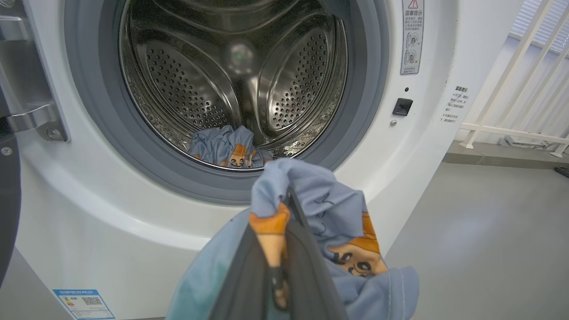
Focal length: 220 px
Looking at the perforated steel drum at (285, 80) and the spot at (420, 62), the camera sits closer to the spot at (420, 62).
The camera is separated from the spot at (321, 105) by 62.7 cm.
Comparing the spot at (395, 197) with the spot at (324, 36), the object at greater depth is the spot at (324, 36).
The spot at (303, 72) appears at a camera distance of 58.6 cm.
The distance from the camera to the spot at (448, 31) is 23.3 cm.
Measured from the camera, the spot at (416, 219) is 80.6 cm away.
